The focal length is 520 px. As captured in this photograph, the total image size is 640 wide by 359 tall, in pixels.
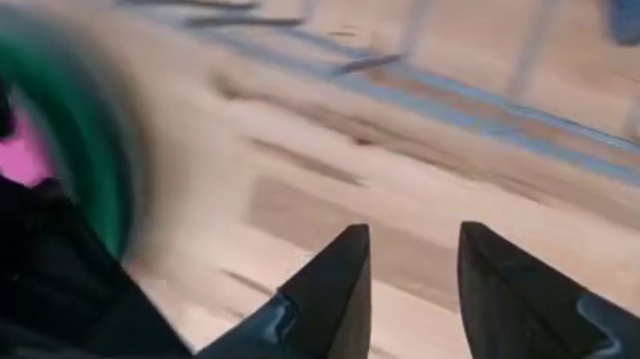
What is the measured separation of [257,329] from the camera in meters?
0.07

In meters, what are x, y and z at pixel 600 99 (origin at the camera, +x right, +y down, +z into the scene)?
(0.168, -0.048, 0.297)

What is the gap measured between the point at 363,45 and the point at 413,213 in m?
0.12

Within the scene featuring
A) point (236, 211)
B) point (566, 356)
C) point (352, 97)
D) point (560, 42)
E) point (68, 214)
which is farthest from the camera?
point (236, 211)

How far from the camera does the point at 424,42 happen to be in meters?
0.33

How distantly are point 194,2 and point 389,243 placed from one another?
0.732 feet

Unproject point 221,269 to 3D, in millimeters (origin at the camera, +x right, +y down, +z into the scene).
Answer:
(-77, 72, 435)

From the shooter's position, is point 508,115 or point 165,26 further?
point 165,26

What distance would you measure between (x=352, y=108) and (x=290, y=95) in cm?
4.6

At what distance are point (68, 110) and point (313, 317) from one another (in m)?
0.39

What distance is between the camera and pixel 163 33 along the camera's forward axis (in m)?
0.40

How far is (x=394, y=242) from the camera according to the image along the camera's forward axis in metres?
0.37

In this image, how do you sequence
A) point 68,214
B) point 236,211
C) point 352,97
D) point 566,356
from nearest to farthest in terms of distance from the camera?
1. point 566,356
2. point 68,214
3. point 352,97
4. point 236,211

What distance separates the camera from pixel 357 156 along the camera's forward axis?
0.37 m

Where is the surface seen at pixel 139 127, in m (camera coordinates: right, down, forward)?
(-0.141, -0.041, 0.431)

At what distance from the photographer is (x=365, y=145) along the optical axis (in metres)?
0.36

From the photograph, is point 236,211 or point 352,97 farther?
point 236,211

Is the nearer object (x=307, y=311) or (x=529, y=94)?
(x=307, y=311)

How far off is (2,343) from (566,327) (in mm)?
160

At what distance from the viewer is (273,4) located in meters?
0.36

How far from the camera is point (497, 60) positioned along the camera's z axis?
314 millimetres

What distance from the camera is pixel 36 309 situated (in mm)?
170
